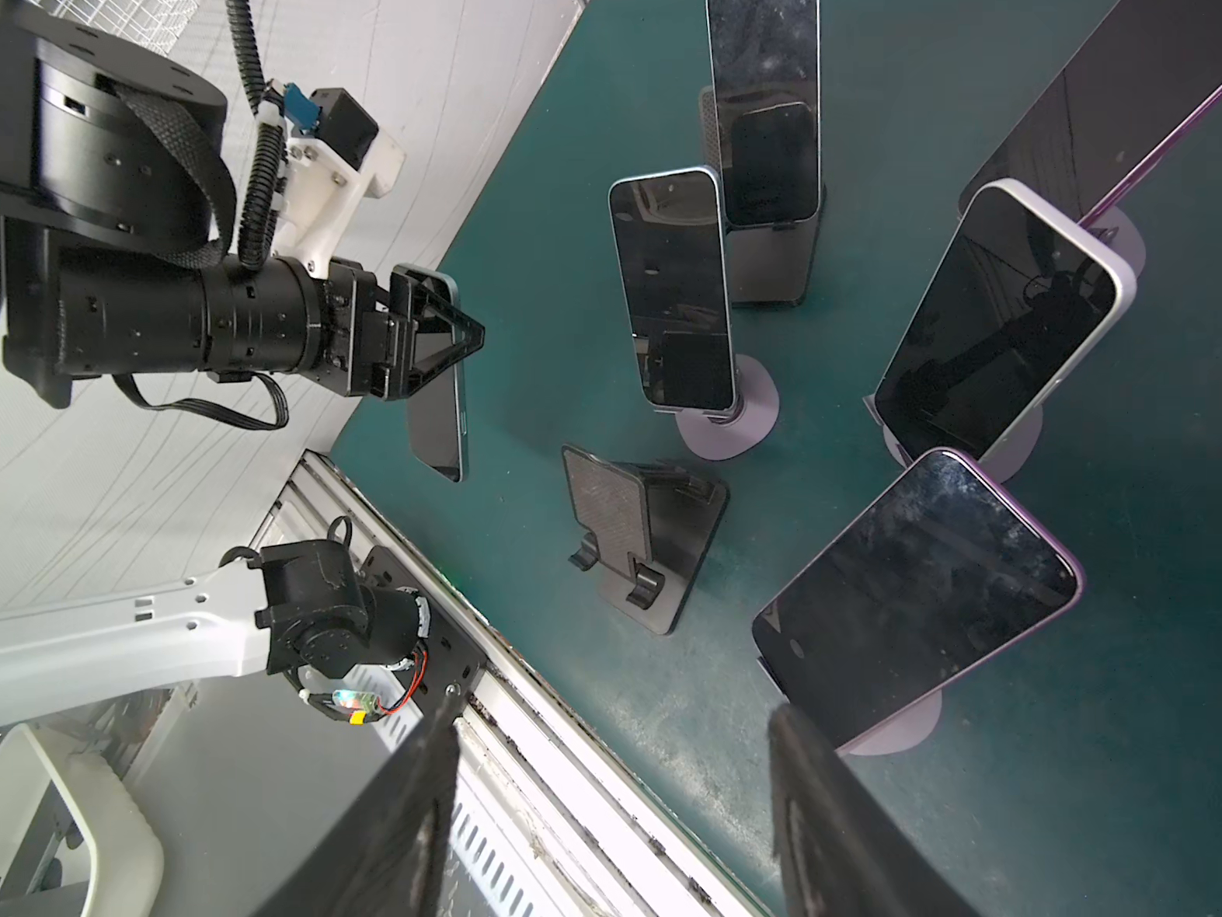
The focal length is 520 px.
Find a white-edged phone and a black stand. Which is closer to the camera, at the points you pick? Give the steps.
White-edged phone: at (1028, 295), depth ≈ 21.0 cm
Black stand: at (675, 519), depth ≈ 40.8 cm
Depths: 21.0 < 40.8
Closer: white-edged phone
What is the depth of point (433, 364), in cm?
32.7
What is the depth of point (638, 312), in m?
0.35
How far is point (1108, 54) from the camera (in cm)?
26.6
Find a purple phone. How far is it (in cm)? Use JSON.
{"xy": [945, 574], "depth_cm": 21.7}
